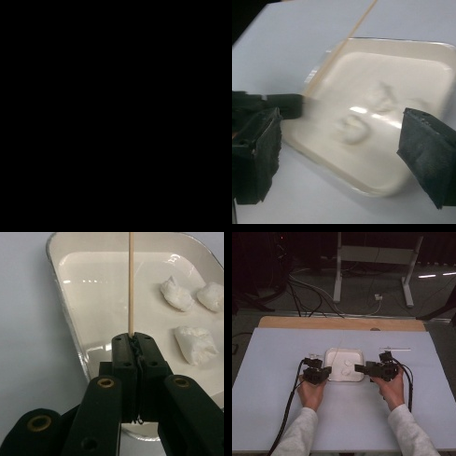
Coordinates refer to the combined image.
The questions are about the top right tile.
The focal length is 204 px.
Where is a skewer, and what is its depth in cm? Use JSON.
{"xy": [342, 44], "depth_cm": 25.6}
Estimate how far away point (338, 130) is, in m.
0.21
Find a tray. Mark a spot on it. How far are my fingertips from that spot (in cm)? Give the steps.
Where the fingertips would meet: at (336, 123), depth ≈ 11.2 cm
Tray: at (383, 184), depth ≈ 16.2 cm
Forward = object depth - fingertip depth = 16.2 - 11.2 = 5.0 cm
Right of the fingertips ≈ 4.2 cm
Down from the fingertips ≈ 5.2 cm
Distance = sqrt(forward^2 + right^2 + down^2) = sqrt(5.0^2 + 4.2^2 + 5.2^2) = 8.3 cm
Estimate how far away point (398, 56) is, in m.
0.22
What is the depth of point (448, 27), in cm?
21.0
